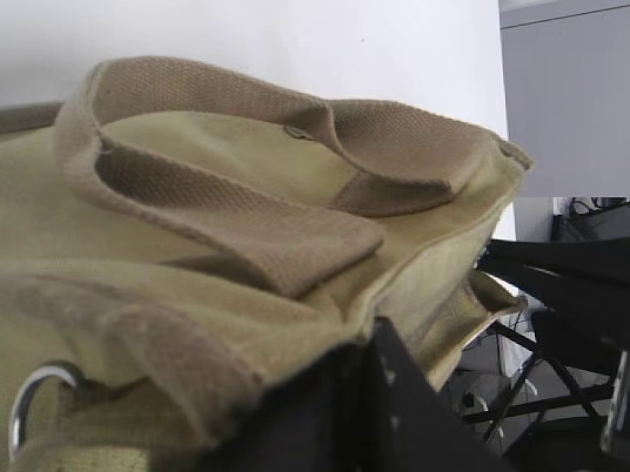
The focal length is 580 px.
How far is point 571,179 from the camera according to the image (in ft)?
3.963

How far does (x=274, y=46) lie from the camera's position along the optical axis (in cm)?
37.4

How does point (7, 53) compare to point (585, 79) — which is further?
point (585, 79)

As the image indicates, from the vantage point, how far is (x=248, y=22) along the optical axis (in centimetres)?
35.6

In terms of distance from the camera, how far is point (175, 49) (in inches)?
12.40

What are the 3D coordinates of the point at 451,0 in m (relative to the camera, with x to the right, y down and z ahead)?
(0.139, -0.239, 0.573)

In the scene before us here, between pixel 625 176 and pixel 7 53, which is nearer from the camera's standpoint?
pixel 7 53

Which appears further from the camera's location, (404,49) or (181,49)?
(404,49)

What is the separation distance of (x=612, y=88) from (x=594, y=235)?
470 millimetres

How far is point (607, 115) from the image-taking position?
1135mm

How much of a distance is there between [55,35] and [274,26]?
14.8cm

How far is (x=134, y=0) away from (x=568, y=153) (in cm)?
110.1

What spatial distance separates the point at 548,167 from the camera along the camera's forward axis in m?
1.228

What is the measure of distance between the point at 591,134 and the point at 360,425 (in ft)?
4.028

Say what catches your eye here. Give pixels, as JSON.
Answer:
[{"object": "metal ring", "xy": [35, 403]}]

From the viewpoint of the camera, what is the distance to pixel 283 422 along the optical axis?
0.263 feet

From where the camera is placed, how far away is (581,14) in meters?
1.123

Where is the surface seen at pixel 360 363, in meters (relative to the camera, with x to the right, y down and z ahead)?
(0.008, 0.022, 0.100)
